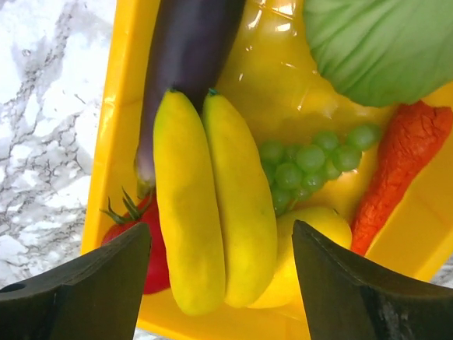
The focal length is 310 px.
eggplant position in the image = [184, 54]
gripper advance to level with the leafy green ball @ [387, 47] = 61 mm
